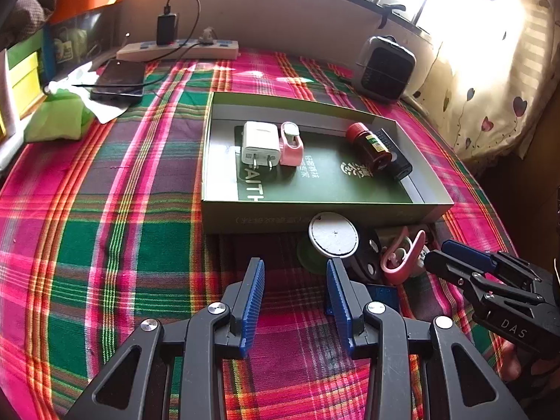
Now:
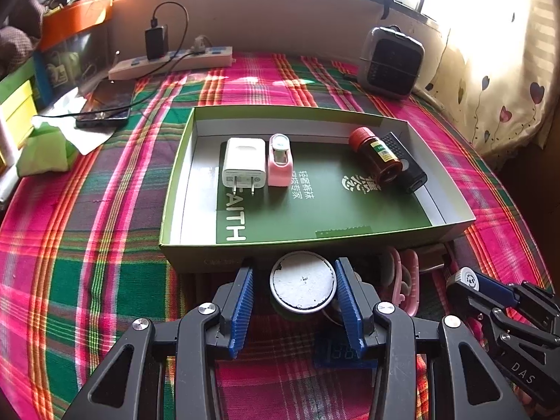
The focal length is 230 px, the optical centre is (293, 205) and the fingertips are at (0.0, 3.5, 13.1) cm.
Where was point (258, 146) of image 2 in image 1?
[272, 130]
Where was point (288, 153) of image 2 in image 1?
[297, 138]
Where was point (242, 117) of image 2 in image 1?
[255, 105]
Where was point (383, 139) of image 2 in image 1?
[375, 133]
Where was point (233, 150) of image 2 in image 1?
[251, 131]
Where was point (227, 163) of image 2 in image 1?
[247, 141]
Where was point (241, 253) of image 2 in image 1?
[272, 213]
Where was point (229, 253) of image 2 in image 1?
[260, 212]
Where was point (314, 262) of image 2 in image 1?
[341, 222]
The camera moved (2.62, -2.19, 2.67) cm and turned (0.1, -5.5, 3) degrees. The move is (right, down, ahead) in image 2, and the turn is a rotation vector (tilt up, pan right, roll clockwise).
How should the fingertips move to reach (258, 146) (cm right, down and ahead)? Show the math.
Same point in image 1: (272, 130)
Lens distortion: small
With the camera's turn undone = (272, 130) rotated by (-0.1, 5.5, -3) degrees = (290, 131)
Shift in x = 290 - 258 = 32 px
Pixels from centre = 290 - 293 = -3 px
Depth = (focal length · move right - pixels from centre · move ahead) / shift = (230 · 2.62 - (-3) · 2.67) / 32 = (602.6 - (-8.01)) / 32 = 610.61 / 32 = 19.1 cm
Right of the camera = (x - centre x) · depth / focal length = (258 - 293) · 19.1 / 230 = -2.9 cm
Down from the camera = (y - centre y) · depth / focal length = (146 - 205) · 19.1 / 230 = -4.9 cm
From the fingertips = (right, down, depth) - fingertips = (-2.9, -4.9, 19.1) - (0.0, 3.5, 13.1) = (-2.9, -8.4, 6.0) cm
Is that point where the fingertips would close? no
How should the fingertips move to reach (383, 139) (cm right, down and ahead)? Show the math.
Same point in image 1: (375, 133)
Lens distortion: small
With the camera's turn undone = (375, 133) rotated by (-0.1, 5.5, -3) degrees = (397, 126)
Shift in x = 397 - 383 = 14 px
Pixels from centre = 397 - 293 = 104 px
Depth = (focal length · move right - pixels from centre · move ahead) / shift = (230 · 2.62 - 104 · 2.67) / 14 = (602.6 - 277.68) / 14 = 324.92 / 14 = 23.2 cm
Right of the camera ≈ 9.8 cm
Down from the camera ≈ -7.2 cm
From the fingertips = (right, down, depth) - fingertips = (9.8, -7.2, 23.2) - (0.0, 3.5, 13.1) = (9.8, -10.7, 10.1) cm
Is that point where the fingertips would close? no
